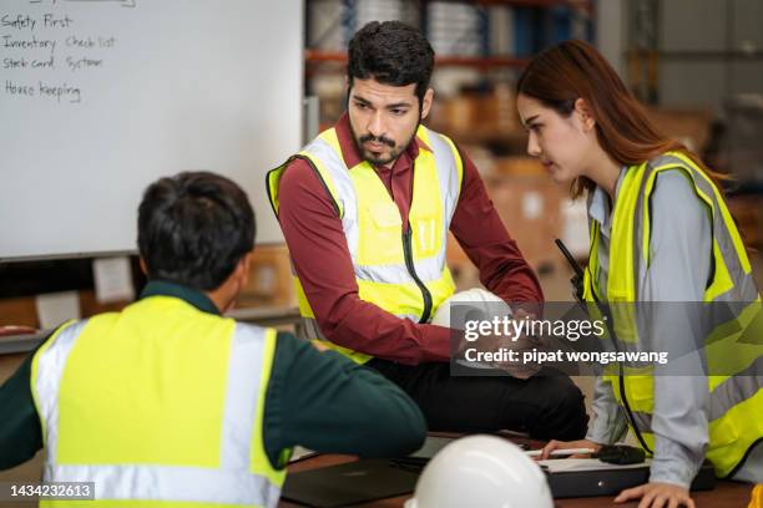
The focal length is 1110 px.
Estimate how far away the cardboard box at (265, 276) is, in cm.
484.0
